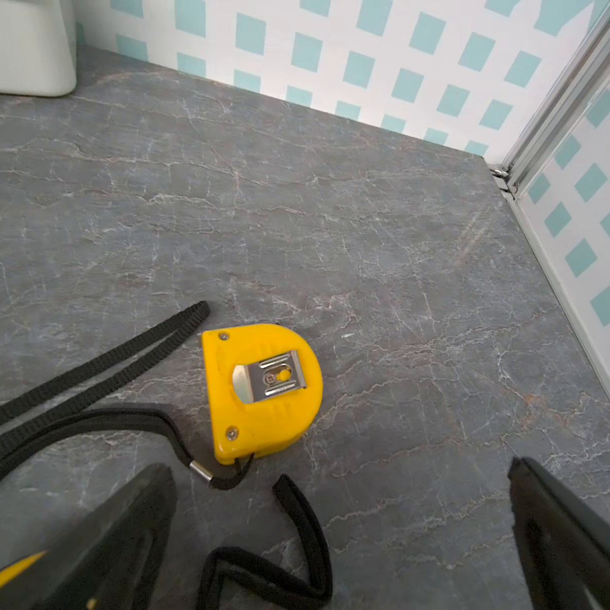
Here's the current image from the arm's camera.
Tell me how much farther the gripper must advance to line up with the yellow tape measure at column 259, row 361. Use cm.
Approx. 7.1 cm.
What's the lateral misalignment of the yellow tape measure at column 259, row 361 relative to the jaws (cm)?
Best guess: 3.9 cm to the left.
